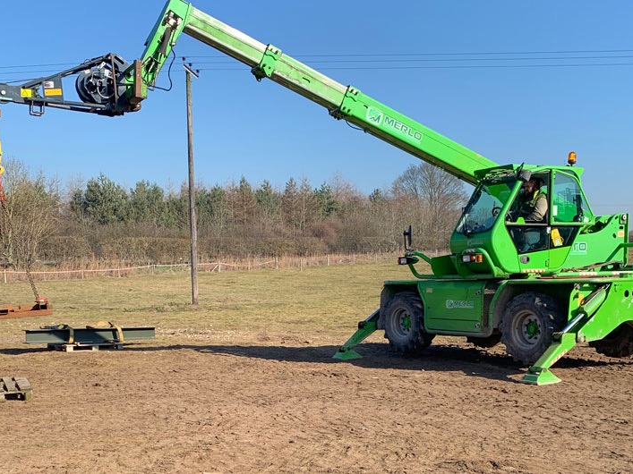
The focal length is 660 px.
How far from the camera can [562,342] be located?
30.1 ft

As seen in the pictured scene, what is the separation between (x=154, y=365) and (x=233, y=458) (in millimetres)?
5849

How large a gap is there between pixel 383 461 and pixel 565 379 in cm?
477

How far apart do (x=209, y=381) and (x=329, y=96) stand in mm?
5197

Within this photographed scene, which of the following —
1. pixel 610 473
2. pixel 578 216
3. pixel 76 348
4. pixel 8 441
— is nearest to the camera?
pixel 610 473

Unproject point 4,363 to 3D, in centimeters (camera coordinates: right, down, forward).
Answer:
(-567, 231, 1191)

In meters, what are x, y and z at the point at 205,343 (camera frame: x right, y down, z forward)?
(-2.44, 2.35, 14.47)

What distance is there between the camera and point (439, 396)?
8.59 m

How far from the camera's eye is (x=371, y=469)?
18.3 ft

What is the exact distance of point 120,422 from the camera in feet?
24.2

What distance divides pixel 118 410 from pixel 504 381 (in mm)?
5313

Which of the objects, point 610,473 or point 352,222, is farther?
point 352,222

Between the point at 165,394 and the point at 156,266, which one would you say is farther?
the point at 156,266

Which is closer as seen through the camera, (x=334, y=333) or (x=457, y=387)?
(x=457, y=387)

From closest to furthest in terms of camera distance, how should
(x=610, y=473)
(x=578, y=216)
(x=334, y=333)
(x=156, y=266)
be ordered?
(x=610, y=473) → (x=578, y=216) → (x=334, y=333) → (x=156, y=266)

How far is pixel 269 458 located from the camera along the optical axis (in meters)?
5.97

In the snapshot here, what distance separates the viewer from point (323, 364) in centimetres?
1143

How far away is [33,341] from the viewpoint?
42.3 ft

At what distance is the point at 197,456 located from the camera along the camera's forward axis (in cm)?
602

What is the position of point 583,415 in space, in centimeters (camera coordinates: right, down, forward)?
(300, 201, 747)

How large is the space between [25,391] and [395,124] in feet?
23.6

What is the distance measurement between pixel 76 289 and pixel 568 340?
29.2 m

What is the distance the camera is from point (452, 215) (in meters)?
71.2
